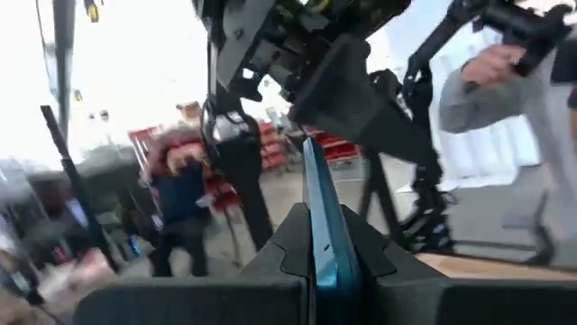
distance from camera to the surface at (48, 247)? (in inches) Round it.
~90in
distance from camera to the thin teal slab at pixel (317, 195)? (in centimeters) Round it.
~9cm
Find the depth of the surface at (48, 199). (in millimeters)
~2580mm
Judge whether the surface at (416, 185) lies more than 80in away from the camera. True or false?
False
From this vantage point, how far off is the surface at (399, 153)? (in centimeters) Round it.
~18cm
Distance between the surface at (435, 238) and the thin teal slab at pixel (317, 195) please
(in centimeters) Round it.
~87cm
